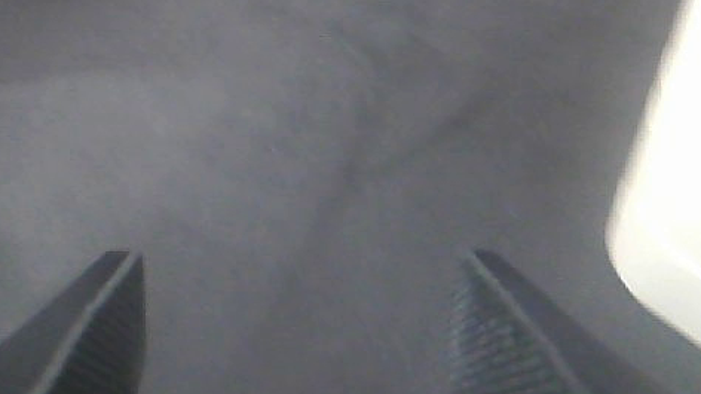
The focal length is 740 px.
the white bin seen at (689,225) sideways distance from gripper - right by 0.144 m
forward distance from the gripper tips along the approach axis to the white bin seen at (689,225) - 0.133 m
